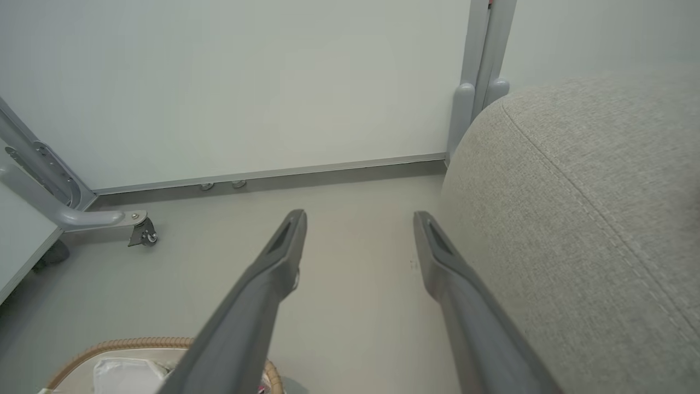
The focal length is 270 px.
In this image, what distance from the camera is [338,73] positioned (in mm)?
499

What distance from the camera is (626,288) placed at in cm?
13.1

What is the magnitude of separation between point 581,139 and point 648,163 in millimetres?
44

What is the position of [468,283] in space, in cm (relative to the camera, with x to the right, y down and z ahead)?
(3.3, 2.4, 7.4)

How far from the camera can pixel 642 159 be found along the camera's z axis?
15.9cm

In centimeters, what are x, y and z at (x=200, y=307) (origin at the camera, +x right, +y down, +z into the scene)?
(-27.7, 20.7, 49.7)

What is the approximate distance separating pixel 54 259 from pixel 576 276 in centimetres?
96.4

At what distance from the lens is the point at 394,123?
0.57m

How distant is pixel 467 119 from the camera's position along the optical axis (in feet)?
1.78

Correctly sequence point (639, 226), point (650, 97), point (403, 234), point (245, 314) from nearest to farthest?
point (245, 314) < point (639, 226) < point (650, 97) < point (403, 234)

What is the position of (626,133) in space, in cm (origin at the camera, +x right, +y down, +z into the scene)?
(19.0, -4.3, 17.7)

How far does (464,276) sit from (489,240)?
0.18 metres

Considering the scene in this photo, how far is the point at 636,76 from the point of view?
22.1 cm

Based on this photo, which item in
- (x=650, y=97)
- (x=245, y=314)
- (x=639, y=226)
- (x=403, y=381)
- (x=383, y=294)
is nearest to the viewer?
(x=245, y=314)

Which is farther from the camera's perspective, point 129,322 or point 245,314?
point 129,322

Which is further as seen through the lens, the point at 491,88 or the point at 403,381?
the point at 491,88

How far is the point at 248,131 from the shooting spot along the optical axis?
580 millimetres

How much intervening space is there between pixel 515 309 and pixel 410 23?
1.473ft

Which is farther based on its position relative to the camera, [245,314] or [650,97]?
[650,97]

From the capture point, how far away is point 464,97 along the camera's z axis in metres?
0.52

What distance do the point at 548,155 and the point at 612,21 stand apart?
18.48 inches

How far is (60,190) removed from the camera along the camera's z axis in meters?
0.62

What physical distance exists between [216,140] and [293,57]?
0.847ft
